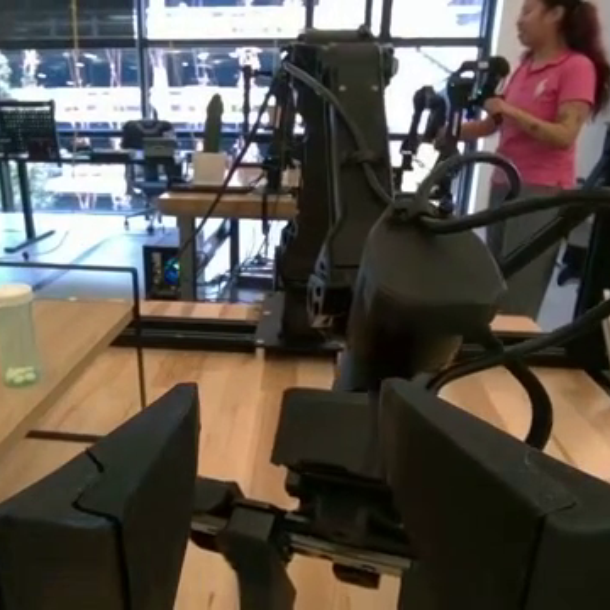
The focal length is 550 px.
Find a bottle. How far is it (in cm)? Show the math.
Position in the image: (12, 295)
Edges: (8, 284), (18, 386)
Size in the image = √((18 - 8)² + (386 - 284)²) = 102 px
Actual size ≈ 6.5 cm
Distance = focal length × actual size / size in the image = 550 × 6.5 / 102 = 35.0 cm
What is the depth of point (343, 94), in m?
0.40
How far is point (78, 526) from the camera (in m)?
0.05
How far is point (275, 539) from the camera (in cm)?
25.7
